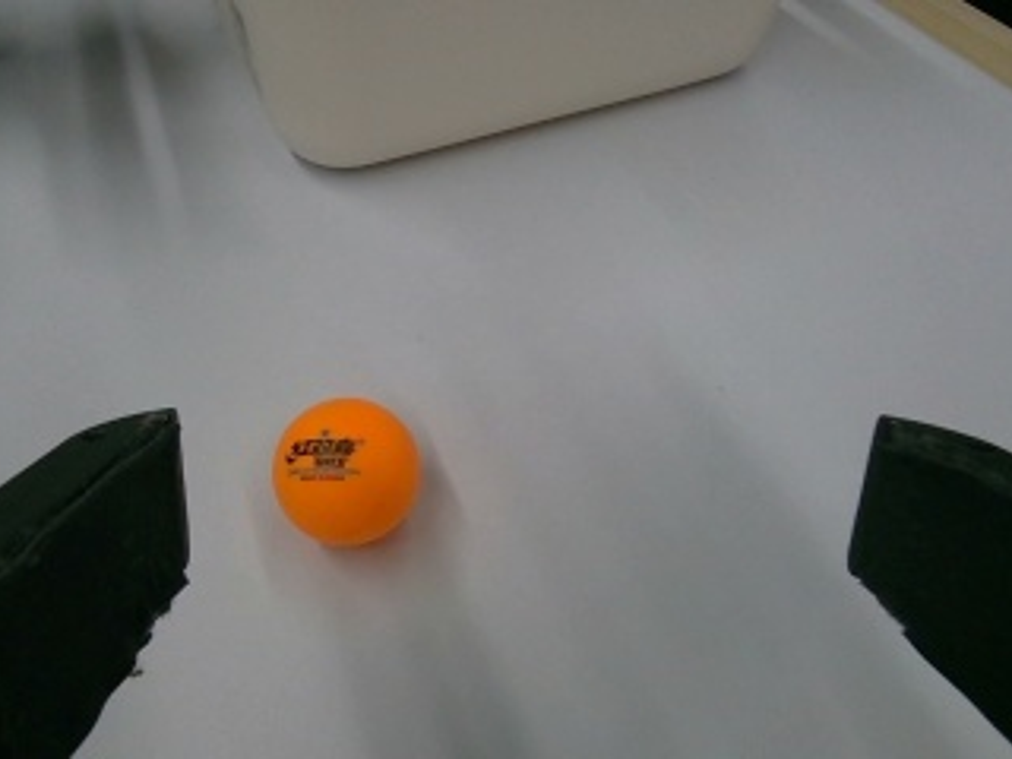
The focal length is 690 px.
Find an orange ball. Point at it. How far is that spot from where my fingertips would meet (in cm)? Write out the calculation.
Where the fingertips would meet: at (502, 419), depth ≈ 11.2 cm
Orange ball: at (343, 460), depth ≈ 17.3 cm
Forward = object depth - fingertip depth = 17.3 - 11.2 = 6.1 cm
Right of the fingertips ≈ -3.5 cm
Down from the fingertips ≈ 1.4 cm
Distance = √(forward² + right² + down²) = √(6.1² + (-3.5)² + 1.4²) = 7.2 cm
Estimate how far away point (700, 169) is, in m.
0.299
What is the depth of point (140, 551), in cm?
7.6
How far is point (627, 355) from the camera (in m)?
0.239
